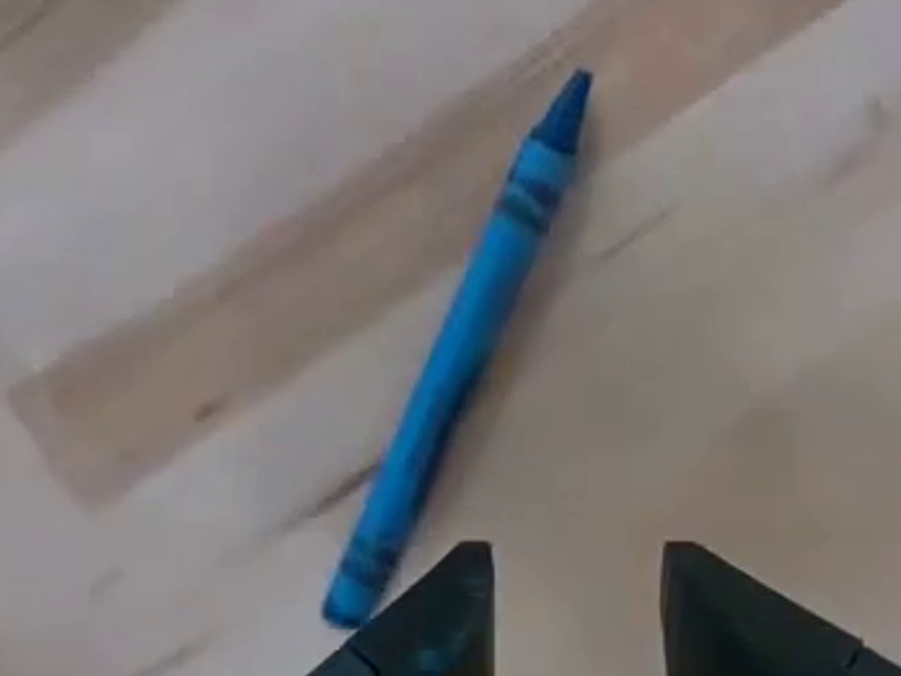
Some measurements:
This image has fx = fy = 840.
From the wrist camera view, is the blue crayon on the gripper's left side?
A) Yes B) No
-> A
how far is the blue crayon off the gripper line vertically in the hand cam
A) down by 0.024 metres B) up by 0.024 metres
-> B
How far from the camera would you say the blue crayon is?
A) 0.546 metres B) 0.128 metres C) 0.265 metres
-> B
